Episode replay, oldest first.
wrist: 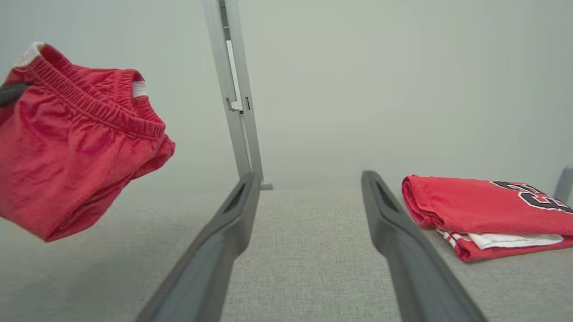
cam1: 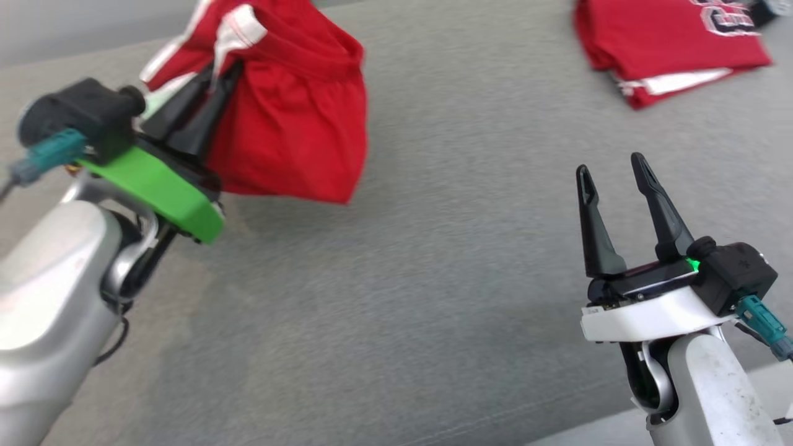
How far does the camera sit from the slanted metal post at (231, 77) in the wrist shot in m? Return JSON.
{"estimate_m": 0.702}
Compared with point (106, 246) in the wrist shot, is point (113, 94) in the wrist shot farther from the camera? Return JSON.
{"estimate": false}
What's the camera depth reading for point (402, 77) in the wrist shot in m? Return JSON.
{"estimate_m": 0.644}
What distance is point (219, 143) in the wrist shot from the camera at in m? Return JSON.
{"estimate_m": 0.779}
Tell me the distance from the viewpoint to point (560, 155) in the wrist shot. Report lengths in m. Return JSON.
{"estimate_m": 0.673}
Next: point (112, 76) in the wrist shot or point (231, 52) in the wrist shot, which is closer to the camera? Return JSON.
{"estimate": "point (112, 76) in the wrist shot"}
